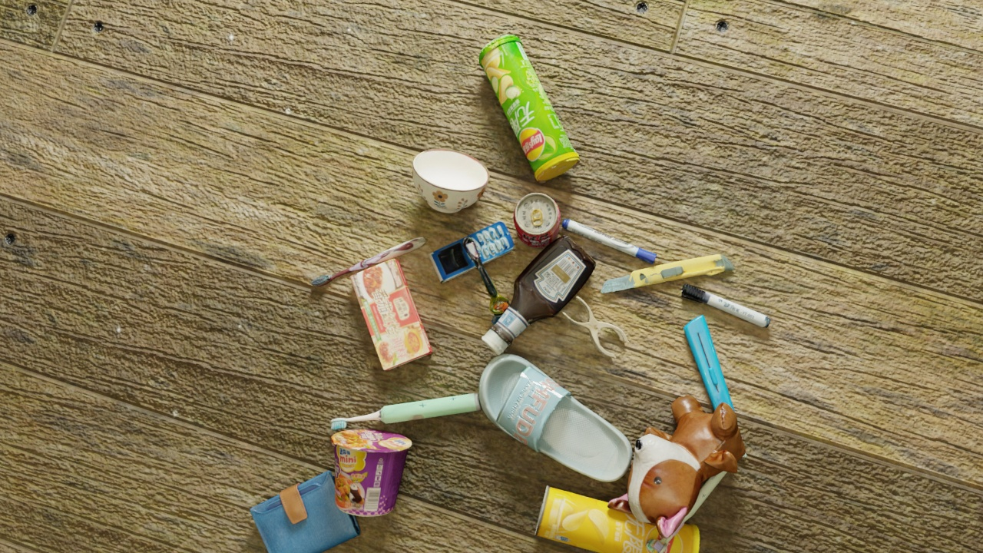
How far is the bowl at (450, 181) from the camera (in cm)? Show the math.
Opposite edges: (413, 179), (488, 179)
Actual size parallel to the image plane: about 11.2 cm
Size in pixels = 488 - 413 = 75 px
Focal length: about 700 px
Distance from the camera = focal length * actual size / size in pixels = 700 * 11.2 / 75 = 104.5 cm
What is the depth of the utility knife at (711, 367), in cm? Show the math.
Opposite edges: (701, 315), (731, 408)
Actual size parallel to the image plane: about 14.0 cm
Size in pixels = sqrt((731 - 701)^2 + (408 - 315)^2) = 98 px
Distance from the camera = focal length * actual size / size in pixels = 700 * 14.0 / 98 = 100.0 cm
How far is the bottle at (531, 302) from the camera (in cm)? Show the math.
Opposite edges: (486, 345), (582, 250)
Actual size parallel to the image plane: about 19.6 cm
Size in pixels = sqrt((582 - 486)^2 + (345 - 250)^2) = 135 px
Distance from the camera = focal length * actual size / size in pixels = 700 * 19.6 / 135 = 101.6 cm
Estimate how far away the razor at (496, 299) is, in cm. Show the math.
Opposite edges: (466, 237), (498, 319)
Actual size parallel to the image plane: about 12.8 cm
Size in pixels = sqrt((498 - 466)^2 + (319 - 237)^2) = 88 px
Distance from the camera = focal length * actual size / size in pixels = 700 * 12.8 / 88 = 101.8 cm
